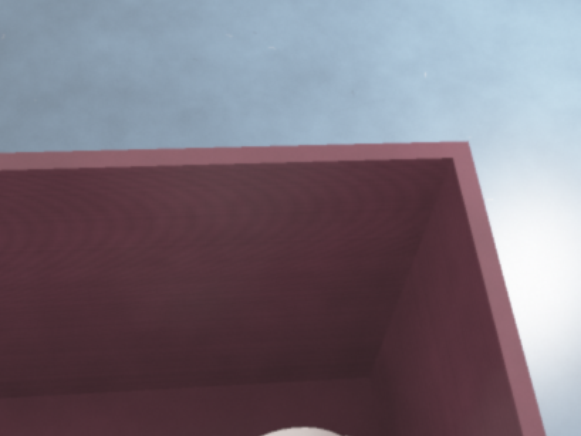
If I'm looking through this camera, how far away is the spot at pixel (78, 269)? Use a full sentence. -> From the look of it, the spot at pixel (78, 269) is 627 mm from the camera.
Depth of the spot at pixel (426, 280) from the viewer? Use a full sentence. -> The depth at the spot at pixel (426, 280) is 639 mm.
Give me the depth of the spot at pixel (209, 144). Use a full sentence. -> From the lens, the spot at pixel (209, 144) is about 856 mm away.
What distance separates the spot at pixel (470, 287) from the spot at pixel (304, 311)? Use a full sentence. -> Measured in 3D, the distance from the spot at pixel (470, 287) to the spot at pixel (304, 311) is 142 mm.
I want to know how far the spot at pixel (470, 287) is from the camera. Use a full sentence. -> The distance from the camera to the spot at pixel (470, 287) is 571 mm.
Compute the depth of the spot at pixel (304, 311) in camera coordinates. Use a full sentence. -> Relative to the camera, the spot at pixel (304, 311) sits at a depth of 691 mm.
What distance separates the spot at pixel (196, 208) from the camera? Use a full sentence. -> Seen from the camera, the spot at pixel (196, 208) lies at a depth of 597 mm.
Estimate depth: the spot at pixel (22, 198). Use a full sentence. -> The range from the camera to the spot at pixel (22, 198) is 572 mm.
